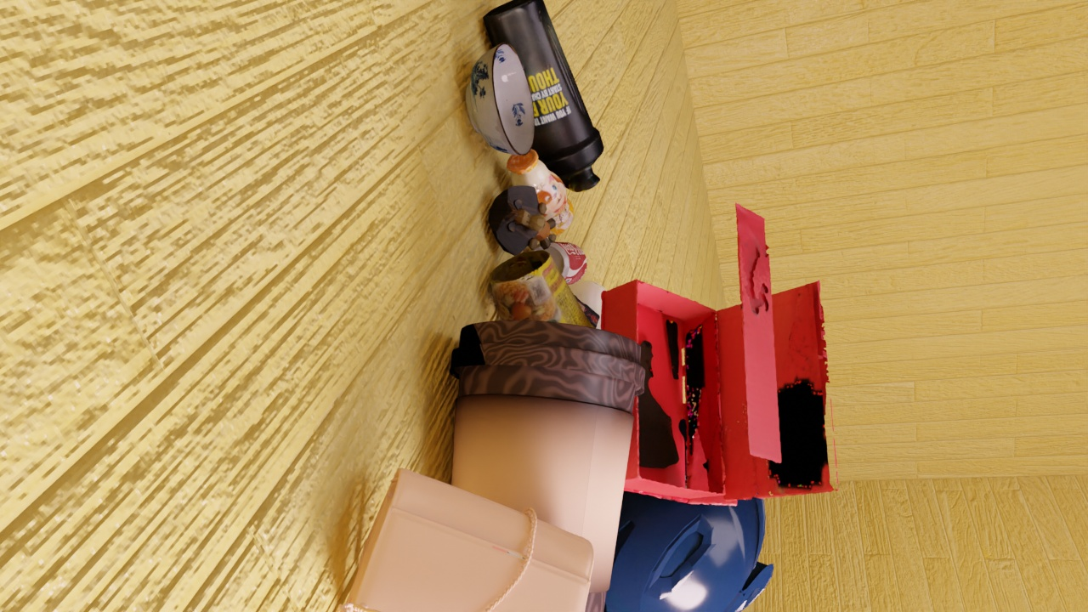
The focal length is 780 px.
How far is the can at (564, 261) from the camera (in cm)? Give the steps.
Endpoints: (541, 242), (578, 280)
Actual span ≈ 6.5 cm
Span in pixels = √((578 − 541)² + (280 − 242)²) = 53 px
Distance = focal length × actual span ÷ span in pixels = 780 × 6.5 ÷ 53 = 95.7 cm
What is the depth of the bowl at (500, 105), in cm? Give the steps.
Endpoints: (492, 47), (518, 155)
Actual span ≈ 11.5 cm
Span in pixels = √((518 − 492)² + (155 − 47)²) = 111 px
Distance = focal length × actual span ÷ span in pixels = 780 × 11.5 ÷ 111 = 80.8 cm
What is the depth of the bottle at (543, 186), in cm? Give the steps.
Endpoints: (509, 156), (567, 230)
Actual span ≈ 10.6 cm
Span in pixels = √((567 − 509)² + (230 − 156)²) = 94 px
Distance = focal length × actual span ÷ span in pixels = 780 × 10.6 ÷ 94 = 88.0 cm
